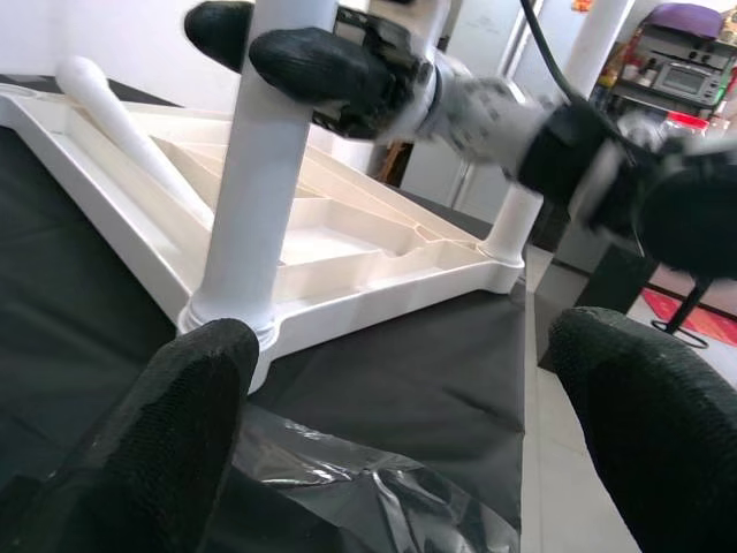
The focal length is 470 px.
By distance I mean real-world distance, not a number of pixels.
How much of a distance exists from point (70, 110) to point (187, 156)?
158 mm

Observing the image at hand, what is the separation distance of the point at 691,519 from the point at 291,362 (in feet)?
0.895

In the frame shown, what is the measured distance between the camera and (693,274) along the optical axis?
23.8 cm

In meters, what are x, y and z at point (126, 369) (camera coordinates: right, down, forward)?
(-0.140, 0.053, 0.269)

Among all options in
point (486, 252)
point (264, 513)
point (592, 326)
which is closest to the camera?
point (592, 326)

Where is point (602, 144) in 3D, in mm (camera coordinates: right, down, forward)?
(127, -72, 255)

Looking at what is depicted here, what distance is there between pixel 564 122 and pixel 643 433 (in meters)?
0.231

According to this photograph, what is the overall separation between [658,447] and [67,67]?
0.667 metres

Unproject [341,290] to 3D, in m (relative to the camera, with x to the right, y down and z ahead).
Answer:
(-0.026, 0.013, 0.419)

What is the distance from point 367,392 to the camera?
31.3cm

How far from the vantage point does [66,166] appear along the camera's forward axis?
0.420 metres

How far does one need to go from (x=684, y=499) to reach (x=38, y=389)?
0.277 meters

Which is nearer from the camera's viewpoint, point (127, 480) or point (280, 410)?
point (127, 480)

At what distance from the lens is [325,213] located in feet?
1.735

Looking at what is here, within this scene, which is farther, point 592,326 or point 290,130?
point 290,130

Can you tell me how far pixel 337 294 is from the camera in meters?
0.414

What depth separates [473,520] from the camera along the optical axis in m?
0.245

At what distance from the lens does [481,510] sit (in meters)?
0.252

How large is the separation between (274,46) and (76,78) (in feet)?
1.556

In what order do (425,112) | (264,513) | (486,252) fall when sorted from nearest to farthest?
(264,513)
(425,112)
(486,252)

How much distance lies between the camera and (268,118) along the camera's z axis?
0.717 ft

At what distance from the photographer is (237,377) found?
8.9cm

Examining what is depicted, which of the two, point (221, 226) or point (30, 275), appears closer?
point (221, 226)
